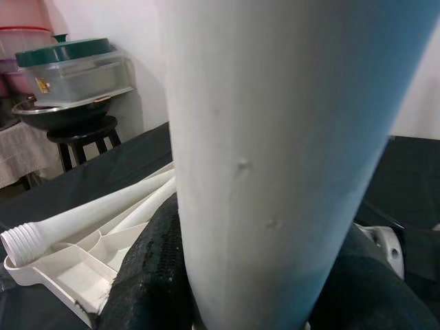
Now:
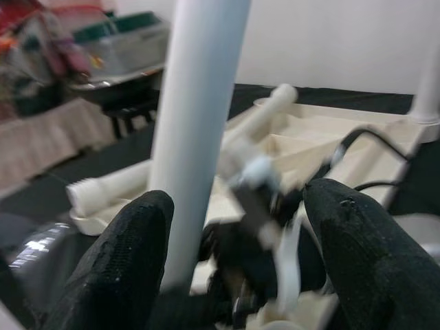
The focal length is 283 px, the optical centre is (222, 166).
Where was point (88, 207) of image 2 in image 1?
[25, 255]
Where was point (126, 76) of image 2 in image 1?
[76, 102]
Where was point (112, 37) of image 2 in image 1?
[62, 63]
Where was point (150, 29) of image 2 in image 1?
[104, 57]
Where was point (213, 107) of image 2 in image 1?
moved
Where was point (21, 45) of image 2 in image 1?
out of view
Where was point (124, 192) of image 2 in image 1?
[69, 236]
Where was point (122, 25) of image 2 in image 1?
[73, 51]
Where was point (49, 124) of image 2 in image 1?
out of view
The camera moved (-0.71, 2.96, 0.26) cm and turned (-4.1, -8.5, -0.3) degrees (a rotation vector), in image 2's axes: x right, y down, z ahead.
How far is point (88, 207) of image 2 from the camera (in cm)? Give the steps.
Same point in image 1: (25, 255)
Lens distortion: small
With the camera's turn undone = (25, 255) rotated by (4.1, 8.5, 0.3) degrees = (84, 226)
Shift in y = 226 - 207 = 19 px
Pixels from centre = 226 - 166 = 60 px
Depth = (focal length · move down - pixels from centre · move ahead) / shift = (283 · 2.96 - 60 · 0.26) / 19 = (837.68 - 15.6) / 19 = 822.08 / 19 = 43.3 cm
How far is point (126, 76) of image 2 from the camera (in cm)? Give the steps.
Same point in image 1: (76, 102)
Lens distortion: small
With the camera's turn undone = (76, 102) rotated by (4.1, 8.5, 0.3) degrees = (124, 84)
Shift in y = 84 - 76 = 8 px, too small to triangulate
Depth by eye ≈ 100.6 cm
